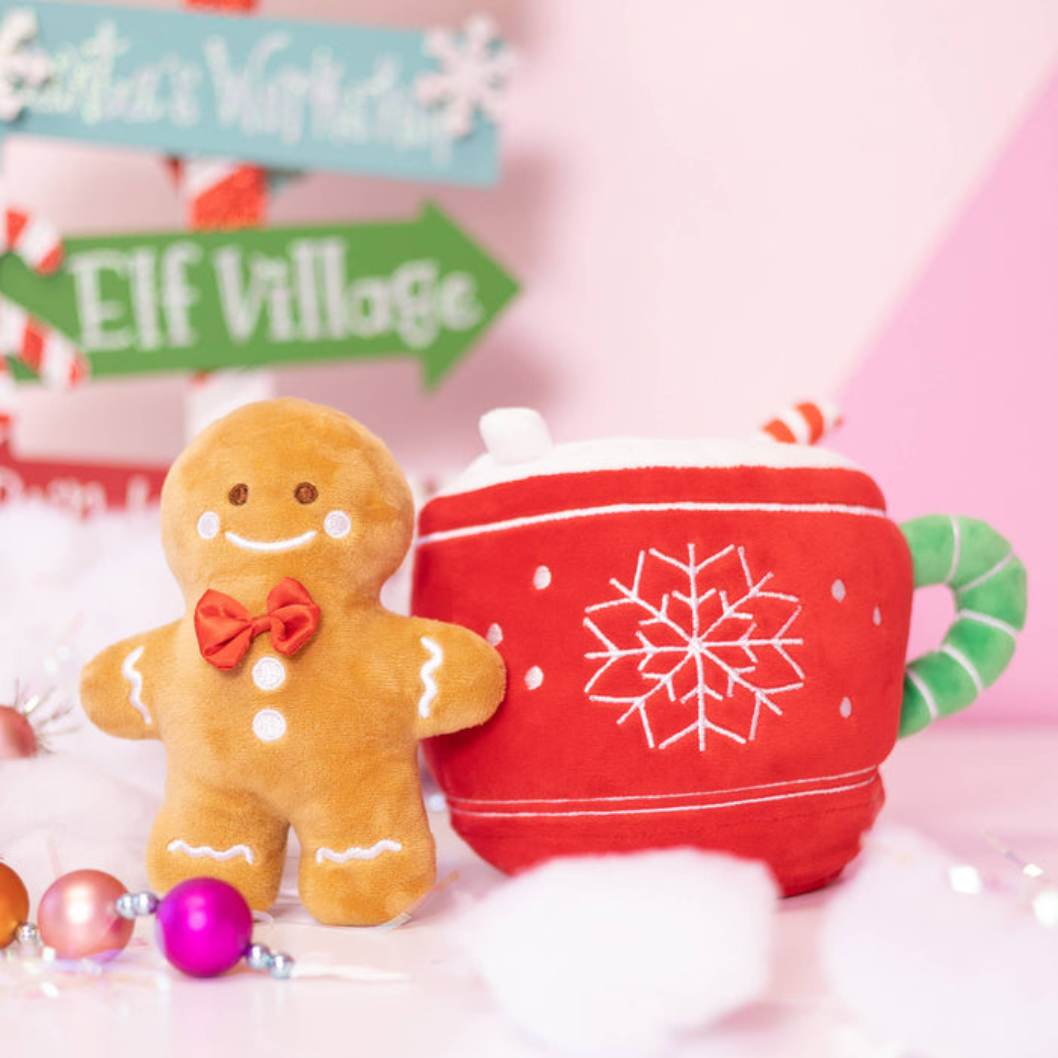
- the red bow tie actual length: 4.1 centimeters
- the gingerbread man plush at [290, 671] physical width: 14.0 centimeters
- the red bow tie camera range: 62.8 centimeters
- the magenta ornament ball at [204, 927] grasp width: 3.0 centimeters
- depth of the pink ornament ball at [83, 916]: 59.1 centimeters
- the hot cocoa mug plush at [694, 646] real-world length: 20.6 centimeters
